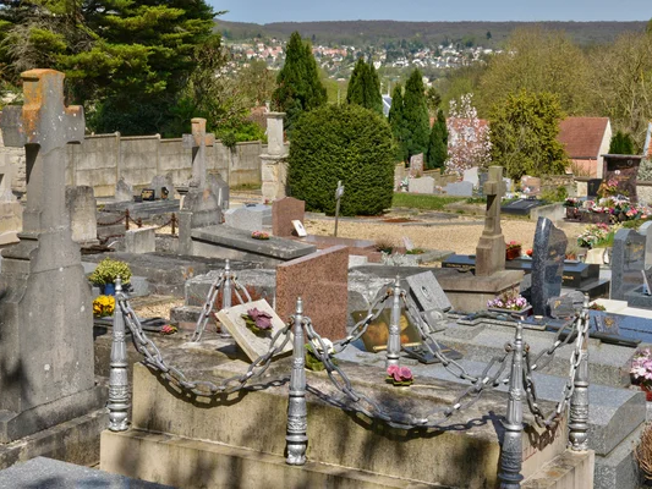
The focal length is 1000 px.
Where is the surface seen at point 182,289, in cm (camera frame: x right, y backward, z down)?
(-224, -1566, 70)

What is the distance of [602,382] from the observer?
10189mm

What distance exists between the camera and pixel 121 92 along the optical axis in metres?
36.3

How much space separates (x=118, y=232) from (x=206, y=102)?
1933 cm

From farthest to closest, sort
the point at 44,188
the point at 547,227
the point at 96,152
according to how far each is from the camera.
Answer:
the point at 96,152 > the point at 547,227 > the point at 44,188

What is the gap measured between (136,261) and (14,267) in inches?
329

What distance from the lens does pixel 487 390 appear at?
749 cm

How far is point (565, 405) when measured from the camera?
23.5ft

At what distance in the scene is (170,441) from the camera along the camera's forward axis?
730cm

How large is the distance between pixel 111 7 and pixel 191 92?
17.2 ft

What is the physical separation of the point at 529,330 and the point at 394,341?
9.92ft

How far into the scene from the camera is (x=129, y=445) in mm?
7433

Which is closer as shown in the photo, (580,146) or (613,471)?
(613,471)

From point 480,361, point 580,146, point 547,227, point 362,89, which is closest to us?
point 480,361

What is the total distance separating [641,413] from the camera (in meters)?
9.26

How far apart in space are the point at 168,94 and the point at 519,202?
14942 millimetres

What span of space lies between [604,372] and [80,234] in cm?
1211

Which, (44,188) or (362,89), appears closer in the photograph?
(44,188)

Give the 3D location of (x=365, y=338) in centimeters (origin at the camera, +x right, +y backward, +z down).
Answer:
(40, -1031, 96)

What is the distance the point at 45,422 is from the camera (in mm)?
8217

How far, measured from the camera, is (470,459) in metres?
6.41

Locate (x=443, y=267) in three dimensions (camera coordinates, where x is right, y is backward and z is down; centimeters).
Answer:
(188, -1605, 36)

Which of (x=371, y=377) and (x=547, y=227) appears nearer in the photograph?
(x=371, y=377)
